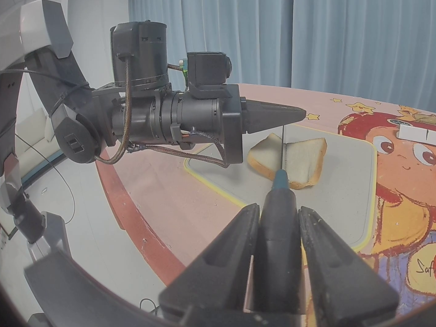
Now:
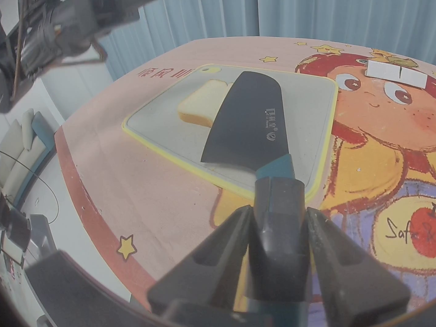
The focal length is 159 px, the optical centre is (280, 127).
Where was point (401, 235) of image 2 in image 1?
[426, 270]
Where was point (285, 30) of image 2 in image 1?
[315, 79]
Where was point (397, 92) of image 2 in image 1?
[424, 154]
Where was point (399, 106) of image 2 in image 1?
[426, 167]
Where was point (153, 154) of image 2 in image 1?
[225, 201]
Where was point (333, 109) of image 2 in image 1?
[375, 173]
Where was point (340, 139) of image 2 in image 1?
[382, 199]
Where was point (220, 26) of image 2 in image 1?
[255, 70]
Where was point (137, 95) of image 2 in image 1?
hidden
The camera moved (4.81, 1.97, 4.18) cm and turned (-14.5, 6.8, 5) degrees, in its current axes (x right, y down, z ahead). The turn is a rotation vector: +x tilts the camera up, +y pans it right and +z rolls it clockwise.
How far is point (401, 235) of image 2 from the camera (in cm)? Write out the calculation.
Same point in image 1: (426, 270)
Lens distortion: too large to triangulate
Depth ≈ 7.7 cm
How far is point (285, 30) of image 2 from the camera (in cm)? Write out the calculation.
Same point in image 1: (315, 79)
Lens distortion: too large to triangulate
Depth ≈ 86.7 cm
